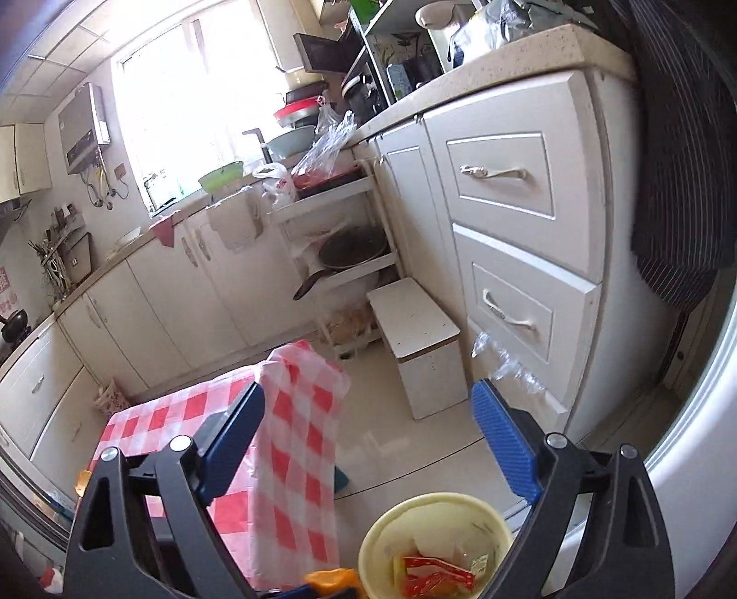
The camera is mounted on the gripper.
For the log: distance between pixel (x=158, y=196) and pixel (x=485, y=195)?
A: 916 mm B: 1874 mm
B
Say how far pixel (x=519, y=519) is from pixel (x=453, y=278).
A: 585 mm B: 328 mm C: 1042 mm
A
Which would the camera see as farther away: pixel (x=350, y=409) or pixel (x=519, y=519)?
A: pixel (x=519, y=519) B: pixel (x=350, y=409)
B
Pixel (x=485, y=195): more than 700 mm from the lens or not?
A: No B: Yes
A
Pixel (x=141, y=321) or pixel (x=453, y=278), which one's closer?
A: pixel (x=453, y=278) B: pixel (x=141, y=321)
A
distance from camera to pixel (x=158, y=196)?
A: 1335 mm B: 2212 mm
A
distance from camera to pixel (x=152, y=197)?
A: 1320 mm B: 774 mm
A
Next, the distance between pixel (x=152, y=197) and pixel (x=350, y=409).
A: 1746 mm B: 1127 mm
A
